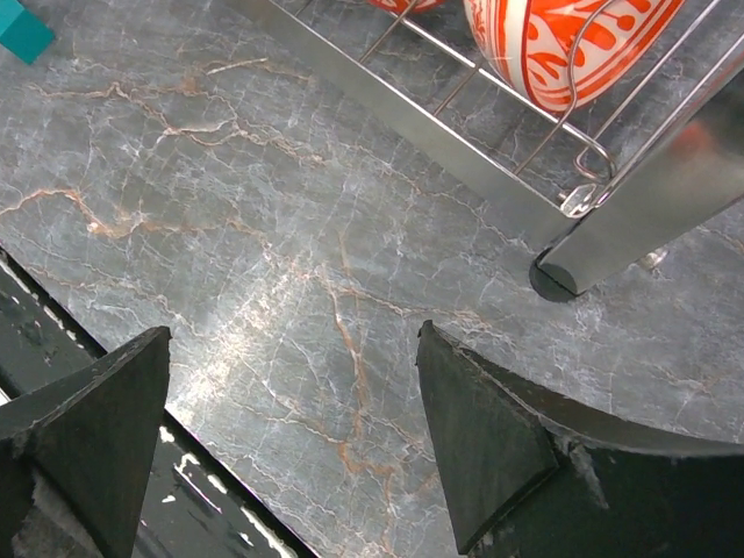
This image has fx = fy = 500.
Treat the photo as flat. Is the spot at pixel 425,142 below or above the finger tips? above
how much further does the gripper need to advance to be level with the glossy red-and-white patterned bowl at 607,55 10 cm
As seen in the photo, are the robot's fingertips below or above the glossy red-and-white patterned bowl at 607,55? below
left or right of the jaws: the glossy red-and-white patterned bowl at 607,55 right
